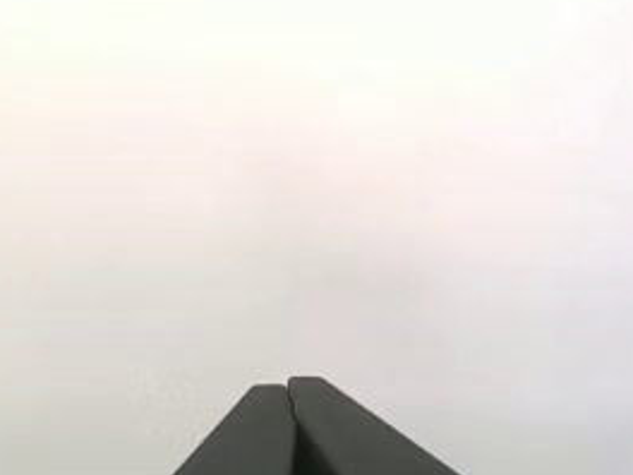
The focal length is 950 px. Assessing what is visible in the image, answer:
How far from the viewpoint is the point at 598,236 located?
111.2 centimetres

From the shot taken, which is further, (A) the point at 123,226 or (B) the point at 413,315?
(B) the point at 413,315

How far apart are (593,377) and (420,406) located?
0.211 m

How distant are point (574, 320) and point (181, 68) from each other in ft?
1.751

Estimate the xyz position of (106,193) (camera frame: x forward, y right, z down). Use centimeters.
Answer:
(95.6, -21.6, -4.6)

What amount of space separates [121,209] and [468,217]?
382mm

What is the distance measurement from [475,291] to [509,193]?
0.115 metres

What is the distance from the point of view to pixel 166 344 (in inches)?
39.37

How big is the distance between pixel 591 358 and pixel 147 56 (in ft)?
2.019

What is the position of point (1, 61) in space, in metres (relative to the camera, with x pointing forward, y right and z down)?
(0.909, -0.313, -0.175)

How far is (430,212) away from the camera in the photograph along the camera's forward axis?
3.460ft

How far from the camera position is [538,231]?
1092mm

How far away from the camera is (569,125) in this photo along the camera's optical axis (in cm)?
107.9

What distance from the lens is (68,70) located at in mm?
927

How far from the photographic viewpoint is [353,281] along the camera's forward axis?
3.430ft

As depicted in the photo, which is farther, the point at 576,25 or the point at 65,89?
the point at 576,25

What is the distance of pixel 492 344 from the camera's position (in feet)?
3.618

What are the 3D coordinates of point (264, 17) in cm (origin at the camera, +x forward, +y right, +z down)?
(97.2, -5.4, -22.5)

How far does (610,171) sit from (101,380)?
60.8 centimetres

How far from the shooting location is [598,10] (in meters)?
1.064

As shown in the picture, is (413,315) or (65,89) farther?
(413,315)
